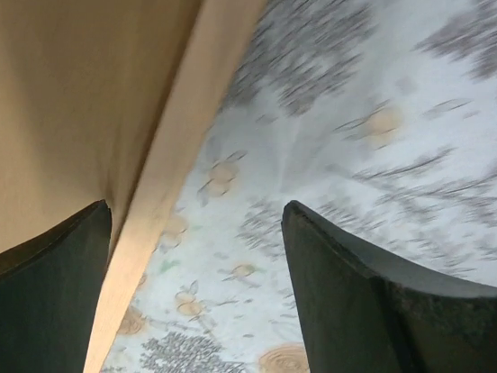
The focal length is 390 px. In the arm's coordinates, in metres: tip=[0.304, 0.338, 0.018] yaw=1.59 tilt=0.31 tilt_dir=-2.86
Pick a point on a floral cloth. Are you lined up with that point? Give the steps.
Floral cloth: at (396, 120)
Going straight down, the gripper lands at: (197, 189)
Gap right in the picture: about 0.071 m
Gap up in the picture: about 0.034 m
Picture right, in the arm's axes = (cos(yaw), sin(yaw)) = (cos(1.59), sin(1.59)) = (-0.019, 1.000)
Picture up, in the arm's axes = (-sin(yaw), cos(yaw)) = (-1.000, -0.019)
Move = gap right * picture right + gap up * picture up = 0.071 * (-0.019, 1.000) + 0.034 * (-1.000, -0.019) = (-0.035, 0.070) m
Target = tip + move = (0.304, 0.338) + (-0.035, 0.070) = (0.269, 0.408) m
Distance to move = sqrt((-0.035)^2 + 0.070^2) = 0.078 m
Lined up (within 0.02 m)? 0.078 >= 0.02, so no
